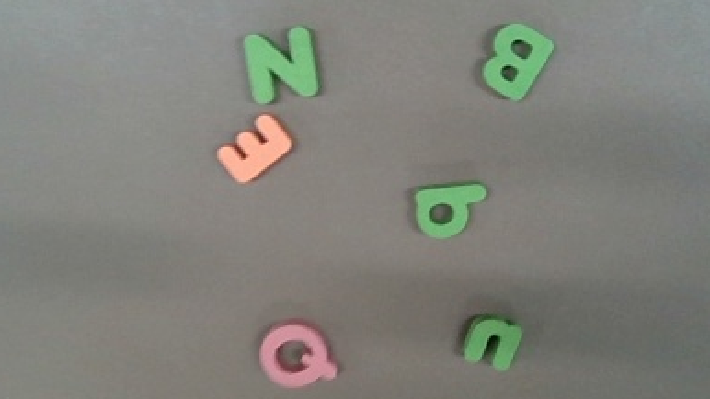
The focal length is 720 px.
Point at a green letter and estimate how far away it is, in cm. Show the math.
Position in the image: (269, 65)
Endpoints: (249, 70), (314, 60)
Size in pixels = sqrt((314 - 249)**2 + (70 - 60)**2) = 66 px
Actual size ~ 3.0 cm
Distance = focal length * actual size / size in pixels = 720 * 3.0 / 66 = 32.7 cm
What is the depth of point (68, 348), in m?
0.363
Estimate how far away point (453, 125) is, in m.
0.333
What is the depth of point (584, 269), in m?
0.346
